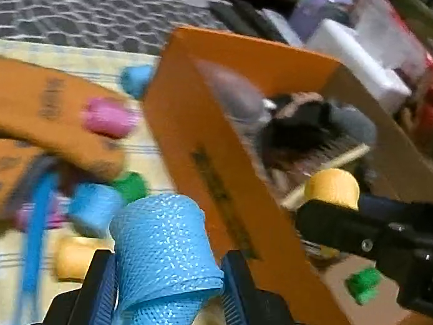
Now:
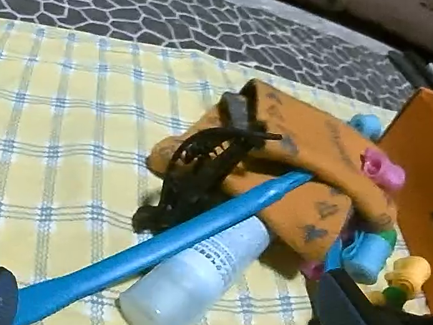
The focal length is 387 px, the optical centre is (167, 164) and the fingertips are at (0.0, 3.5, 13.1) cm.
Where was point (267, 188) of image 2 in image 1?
out of view
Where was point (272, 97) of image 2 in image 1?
out of view
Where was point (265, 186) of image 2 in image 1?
out of view
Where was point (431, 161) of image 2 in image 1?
[187, 101]
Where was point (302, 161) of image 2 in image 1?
out of view
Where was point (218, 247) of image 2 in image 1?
out of view
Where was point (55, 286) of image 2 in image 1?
out of view
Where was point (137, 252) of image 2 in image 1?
out of view
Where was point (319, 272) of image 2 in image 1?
[24, 229]
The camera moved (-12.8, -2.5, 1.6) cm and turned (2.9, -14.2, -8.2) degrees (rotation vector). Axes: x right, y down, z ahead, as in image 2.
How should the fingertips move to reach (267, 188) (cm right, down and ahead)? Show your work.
Same point in image 1: out of view, so can't triangulate
Depth by eye: about 20.9 cm
Right of the camera: about 5.6 cm
Down from the camera: about 1.3 cm
Offset = (right, down, depth) - fingertips = (5.6, 1.3, 20.9) - (0.0, 3.5, 13.1) = (5.6, -2.2, 7.8) cm
Between the fingers? no
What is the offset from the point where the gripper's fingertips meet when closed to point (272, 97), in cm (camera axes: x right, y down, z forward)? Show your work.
Same point in image 1: out of view, so can't triangulate
Depth by eye: about 26.0 cm
Right of the camera: about 7.3 cm
Down from the camera: about -4.7 cm
Offset = (right, down, depth) - fingertips = (7.3, -4.7, 26.0) - (0.0, 3.5, 13.1) = (7.3, -8.2, 12.9) cm
Between the fingers? no
